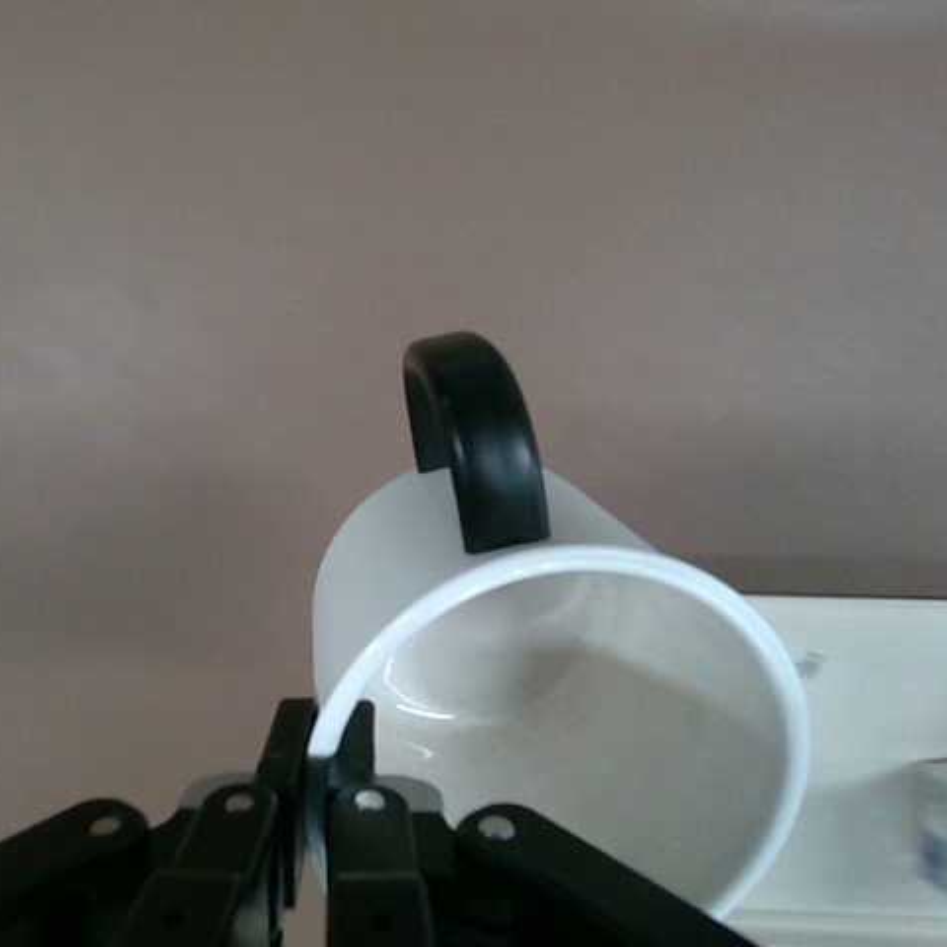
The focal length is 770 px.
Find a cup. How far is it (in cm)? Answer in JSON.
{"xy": [547, 665], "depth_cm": 21.3}
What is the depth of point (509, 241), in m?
0.437
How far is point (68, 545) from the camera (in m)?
0.463
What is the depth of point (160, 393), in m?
0.452
